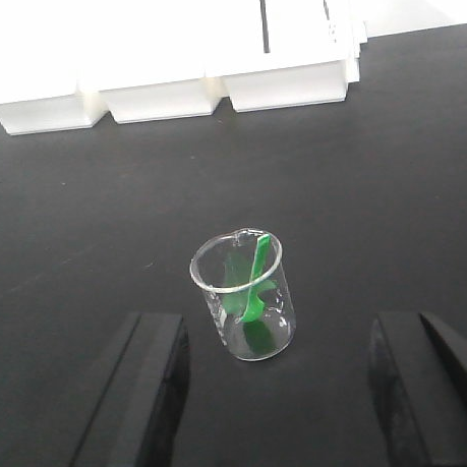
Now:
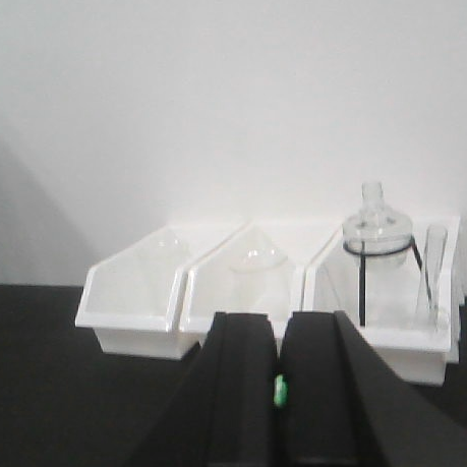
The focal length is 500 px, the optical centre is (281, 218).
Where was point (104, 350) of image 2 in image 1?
[8, 131]
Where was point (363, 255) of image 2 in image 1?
out of view
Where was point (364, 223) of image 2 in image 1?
out of view
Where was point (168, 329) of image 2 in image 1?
[71, 94]
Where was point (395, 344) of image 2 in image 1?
[294, 63]
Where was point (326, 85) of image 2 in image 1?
out of view
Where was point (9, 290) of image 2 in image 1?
out of view
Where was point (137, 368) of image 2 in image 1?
[47, 140]
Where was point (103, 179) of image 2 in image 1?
out of view
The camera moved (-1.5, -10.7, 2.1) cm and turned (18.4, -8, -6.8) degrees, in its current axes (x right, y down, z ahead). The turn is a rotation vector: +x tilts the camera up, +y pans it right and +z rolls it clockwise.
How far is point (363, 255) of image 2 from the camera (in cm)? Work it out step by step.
In image 1: out of view, so can't triangulate
Depth by eye ~ 53.8 cm
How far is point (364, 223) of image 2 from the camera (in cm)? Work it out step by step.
In image 1: out of view, so can't triangulate
Depth by eye ~ 55.3 cm
